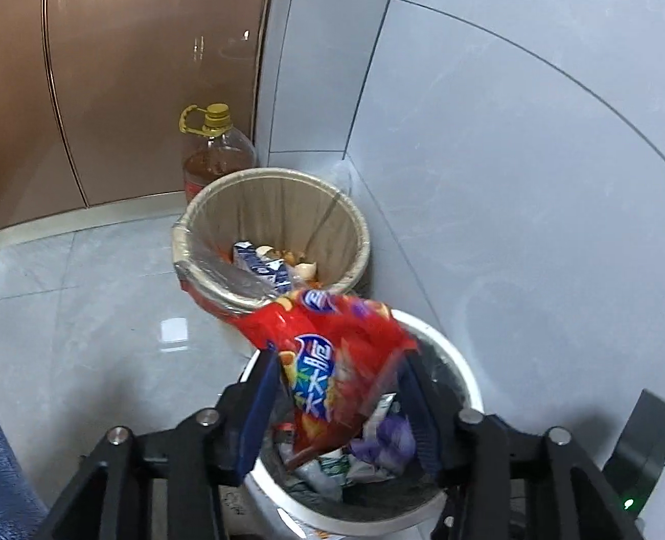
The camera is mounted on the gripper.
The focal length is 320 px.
From the camera, how far is the point at (443, 181)? [centimeters]
Answer:
32.5cm.
From the camera, how far is the white bin at pixel (466, 380)? [centimeters]
Answer:
30.0cm.
From the camera, how far is the point at (123, 195)? [centimeters]
Answer:
64.6cm.
From the camera, how far is the point at (327, 183)? [centimeters]
Answer:
52.2cm.
From the camera, how far is the point at (137, 229)? [centimeters]
Answer:
71.4cm.
